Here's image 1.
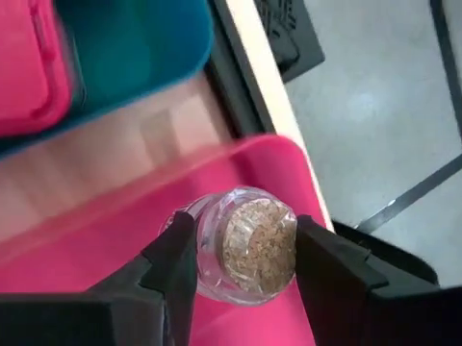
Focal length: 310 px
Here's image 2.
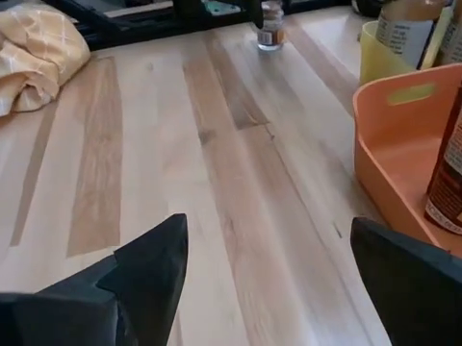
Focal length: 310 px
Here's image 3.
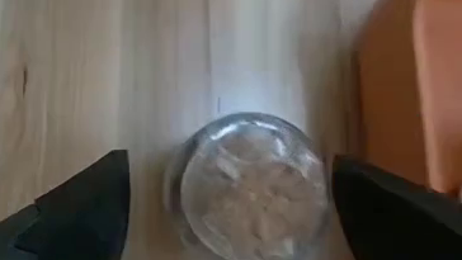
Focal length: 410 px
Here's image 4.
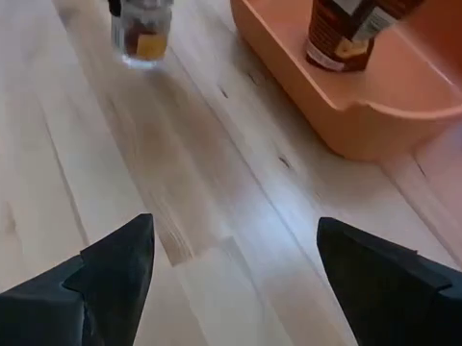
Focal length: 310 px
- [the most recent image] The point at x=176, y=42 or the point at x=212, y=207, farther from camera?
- the point at x=176, y=42
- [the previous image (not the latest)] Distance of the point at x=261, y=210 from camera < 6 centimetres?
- no
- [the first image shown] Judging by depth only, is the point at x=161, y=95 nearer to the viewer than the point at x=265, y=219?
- no
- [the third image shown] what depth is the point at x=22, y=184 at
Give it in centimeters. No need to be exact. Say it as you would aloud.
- thirteen centimetres
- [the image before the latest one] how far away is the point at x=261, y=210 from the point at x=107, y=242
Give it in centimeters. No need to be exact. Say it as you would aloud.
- four centimetres
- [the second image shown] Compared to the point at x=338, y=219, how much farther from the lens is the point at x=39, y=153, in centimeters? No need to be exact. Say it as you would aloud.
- ten centimetres
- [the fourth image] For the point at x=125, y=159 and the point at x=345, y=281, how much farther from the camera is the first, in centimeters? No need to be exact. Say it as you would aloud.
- thirteen centimetres
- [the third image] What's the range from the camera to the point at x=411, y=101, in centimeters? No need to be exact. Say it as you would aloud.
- thirteen centimetres
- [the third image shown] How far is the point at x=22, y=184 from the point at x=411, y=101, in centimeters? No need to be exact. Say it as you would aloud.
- thirteen centimetres
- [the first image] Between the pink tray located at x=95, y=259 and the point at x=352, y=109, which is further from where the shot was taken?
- the point at x=352, y=109
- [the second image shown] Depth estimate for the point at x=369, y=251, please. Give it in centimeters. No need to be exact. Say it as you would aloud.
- nine centimetres
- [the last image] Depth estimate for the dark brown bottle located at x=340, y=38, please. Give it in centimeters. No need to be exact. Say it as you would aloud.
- twenty-two centimetres
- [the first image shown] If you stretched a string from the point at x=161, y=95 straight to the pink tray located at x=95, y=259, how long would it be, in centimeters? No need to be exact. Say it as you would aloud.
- ten centimetres
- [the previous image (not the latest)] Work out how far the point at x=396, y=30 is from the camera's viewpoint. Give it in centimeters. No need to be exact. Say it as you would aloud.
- fourteen centimetres
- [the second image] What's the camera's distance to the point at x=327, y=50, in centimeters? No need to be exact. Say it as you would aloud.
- forty-six centimetres
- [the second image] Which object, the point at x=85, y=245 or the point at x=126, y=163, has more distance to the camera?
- the point at x=126, y=163
